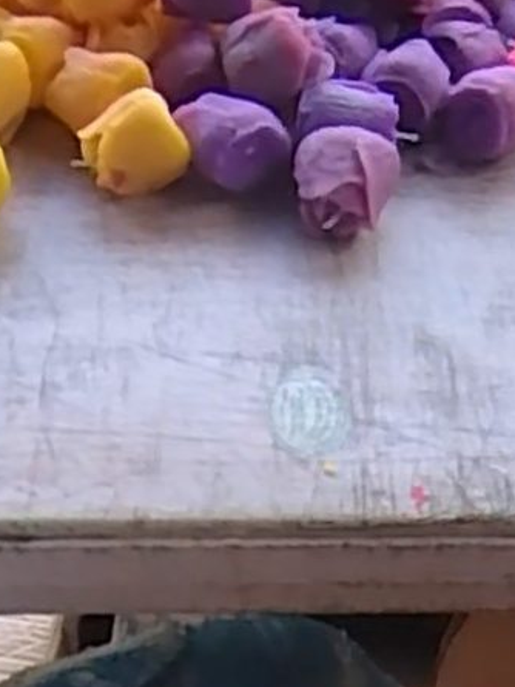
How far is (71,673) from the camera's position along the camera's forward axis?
0.449m

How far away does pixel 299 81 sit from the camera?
45.7 centimetres

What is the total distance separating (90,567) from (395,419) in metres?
0.110

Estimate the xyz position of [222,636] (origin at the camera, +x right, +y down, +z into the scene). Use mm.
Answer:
(-16, 135, 506)

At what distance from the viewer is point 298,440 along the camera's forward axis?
1.190ft

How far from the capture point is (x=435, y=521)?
1.122 ft

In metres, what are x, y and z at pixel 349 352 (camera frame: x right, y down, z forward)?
(0.033, 0.003, 0.390)

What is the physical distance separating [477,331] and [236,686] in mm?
196

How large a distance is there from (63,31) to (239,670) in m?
0.286

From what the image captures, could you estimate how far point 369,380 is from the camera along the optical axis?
0.379m

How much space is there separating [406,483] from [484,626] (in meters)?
0.085

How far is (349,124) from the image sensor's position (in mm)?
436

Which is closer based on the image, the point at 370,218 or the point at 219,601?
the point at 219,601

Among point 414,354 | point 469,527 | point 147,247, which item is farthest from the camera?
point 147,247

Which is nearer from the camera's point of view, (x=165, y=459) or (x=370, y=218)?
(x=165, y=459)

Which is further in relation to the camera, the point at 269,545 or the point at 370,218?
the point at 370,218

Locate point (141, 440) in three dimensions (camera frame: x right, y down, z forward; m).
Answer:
(-0.037, 0.032, 0.362)

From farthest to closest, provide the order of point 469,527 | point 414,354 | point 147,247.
point 147,247 > point 414,354 > point 469,527

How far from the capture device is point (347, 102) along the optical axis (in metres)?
0.448

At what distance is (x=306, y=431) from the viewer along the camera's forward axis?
0.366 metres

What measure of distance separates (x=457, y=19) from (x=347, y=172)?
0.423 feet

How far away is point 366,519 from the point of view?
0.341 m

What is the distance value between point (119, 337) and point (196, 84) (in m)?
0.127
